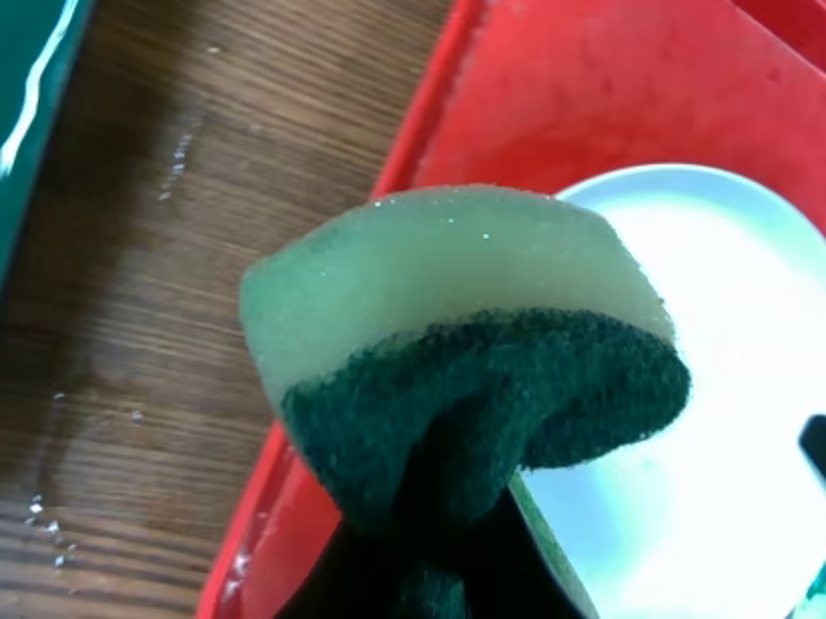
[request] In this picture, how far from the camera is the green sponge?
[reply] 6.6 cm
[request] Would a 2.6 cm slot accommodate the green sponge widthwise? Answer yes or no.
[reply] No
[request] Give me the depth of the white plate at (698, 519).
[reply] 25.3 cm
